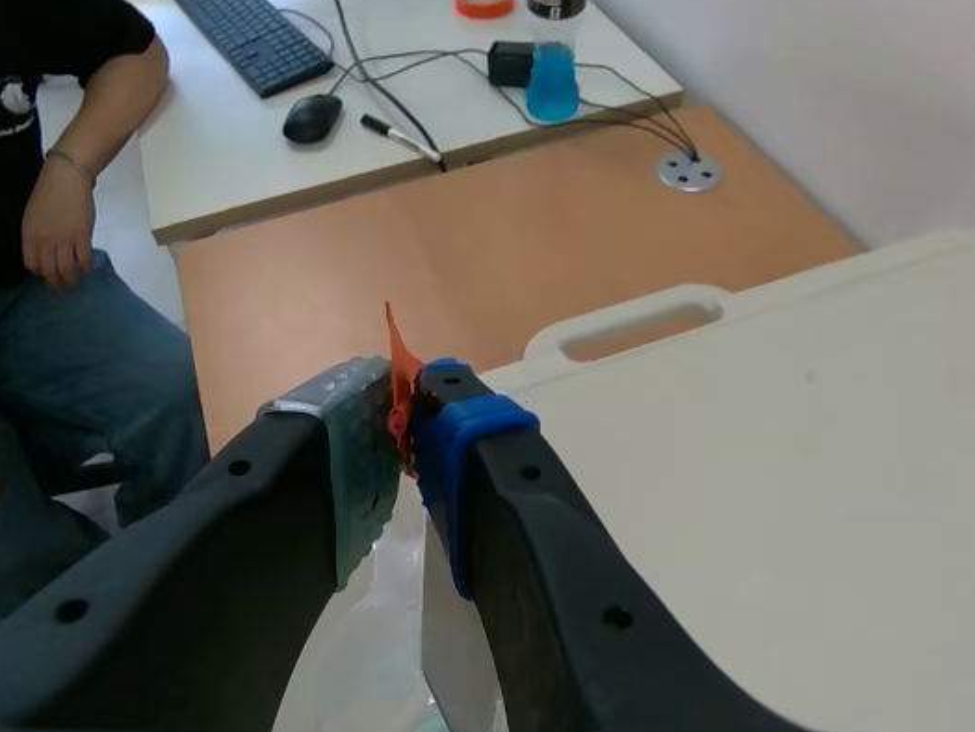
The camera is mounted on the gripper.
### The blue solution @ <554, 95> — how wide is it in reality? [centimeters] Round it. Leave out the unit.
6

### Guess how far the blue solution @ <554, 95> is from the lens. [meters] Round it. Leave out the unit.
0.90

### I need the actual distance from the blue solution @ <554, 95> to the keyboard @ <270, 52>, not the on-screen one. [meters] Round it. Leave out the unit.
0.42

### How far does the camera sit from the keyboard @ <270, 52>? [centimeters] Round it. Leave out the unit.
102

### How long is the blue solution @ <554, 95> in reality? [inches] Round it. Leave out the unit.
4

